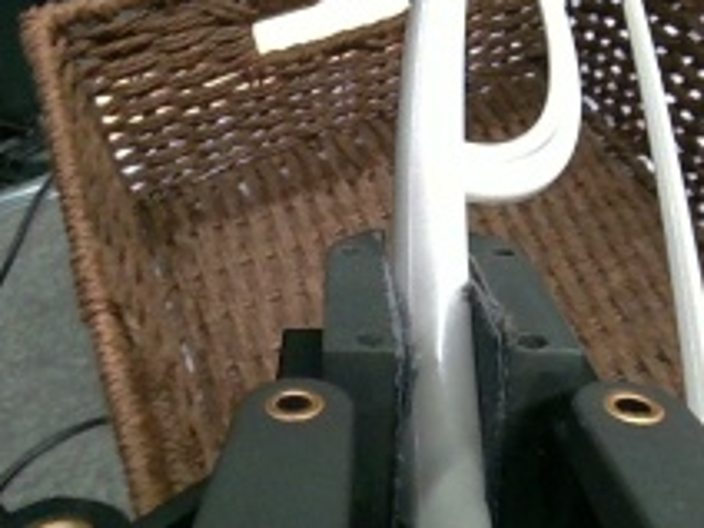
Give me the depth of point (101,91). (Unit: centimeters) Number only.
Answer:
31.8
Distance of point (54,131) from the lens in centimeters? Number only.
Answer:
24.8
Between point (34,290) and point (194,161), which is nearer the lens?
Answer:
point (194,161)
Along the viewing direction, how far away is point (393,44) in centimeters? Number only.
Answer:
36.8
